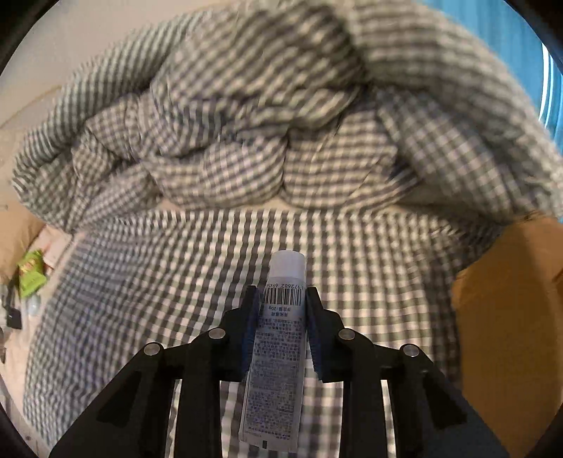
* **farther from lens, point (269, 128) or point (156, 213):** point (156, 213)
* **farther from lens, point (345, 295) or point (323, 229):** point (323, 229)
* **farther from lens, point (229, 103) or point (302, 308):** point (229, 103)
* **point (170, 298) distance to camera (m):** 0.253
* **d(point (156, 213), point (302, 308)) (m):** 0.351
